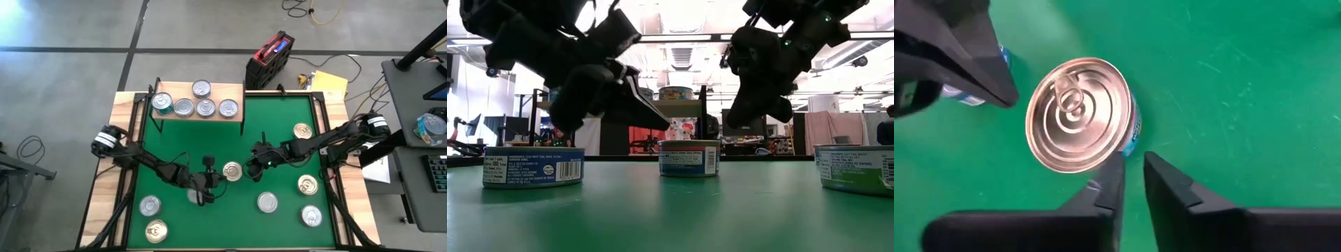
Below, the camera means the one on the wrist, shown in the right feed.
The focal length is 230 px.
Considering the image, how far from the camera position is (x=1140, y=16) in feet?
0.712

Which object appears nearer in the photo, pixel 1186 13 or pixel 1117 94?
pixel 1117 94

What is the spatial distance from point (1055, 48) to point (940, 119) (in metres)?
0.179

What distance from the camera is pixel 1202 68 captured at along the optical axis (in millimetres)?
182

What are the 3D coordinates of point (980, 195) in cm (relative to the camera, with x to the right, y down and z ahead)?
(-13.8, 7.2, 22.9)

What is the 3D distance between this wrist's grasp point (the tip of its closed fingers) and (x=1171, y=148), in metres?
0.072

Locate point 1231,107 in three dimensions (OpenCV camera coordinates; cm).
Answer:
(8.4, -1.2, 16.6)

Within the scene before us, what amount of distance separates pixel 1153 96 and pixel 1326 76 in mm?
116

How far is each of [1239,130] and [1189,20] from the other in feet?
0.347

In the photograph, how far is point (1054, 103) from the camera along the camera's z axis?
17.0 centimetres

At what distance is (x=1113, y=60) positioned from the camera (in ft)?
0.705

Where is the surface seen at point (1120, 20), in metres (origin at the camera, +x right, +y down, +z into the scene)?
(0.004, -0.103, 0.225)

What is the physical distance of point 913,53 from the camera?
0.146 meters

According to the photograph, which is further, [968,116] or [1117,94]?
[968,116]

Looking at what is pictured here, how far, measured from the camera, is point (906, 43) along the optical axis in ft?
0.481

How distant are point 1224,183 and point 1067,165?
0.355 feet

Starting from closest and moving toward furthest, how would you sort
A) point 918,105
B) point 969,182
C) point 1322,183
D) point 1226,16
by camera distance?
point 1322,183 < point 1226,16 < point 918,105 < point 969,182

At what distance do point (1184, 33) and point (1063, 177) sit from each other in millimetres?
164

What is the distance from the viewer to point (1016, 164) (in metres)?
0.222

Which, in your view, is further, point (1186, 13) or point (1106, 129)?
point (1186, 13)

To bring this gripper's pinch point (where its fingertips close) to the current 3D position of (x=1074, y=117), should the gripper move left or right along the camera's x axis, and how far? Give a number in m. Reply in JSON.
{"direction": "left", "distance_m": 0.040}

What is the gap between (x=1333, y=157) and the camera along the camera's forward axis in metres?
0.137

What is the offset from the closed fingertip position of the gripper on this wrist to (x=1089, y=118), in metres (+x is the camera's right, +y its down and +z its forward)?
(-0.029, -0.022, 0.049)

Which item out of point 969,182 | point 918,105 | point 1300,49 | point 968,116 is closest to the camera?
point 1300,49

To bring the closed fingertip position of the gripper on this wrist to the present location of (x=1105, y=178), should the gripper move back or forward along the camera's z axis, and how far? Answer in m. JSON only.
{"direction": "back", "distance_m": 0.033}

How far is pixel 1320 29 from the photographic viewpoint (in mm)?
158

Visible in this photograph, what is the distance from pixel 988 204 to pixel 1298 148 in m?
0.263
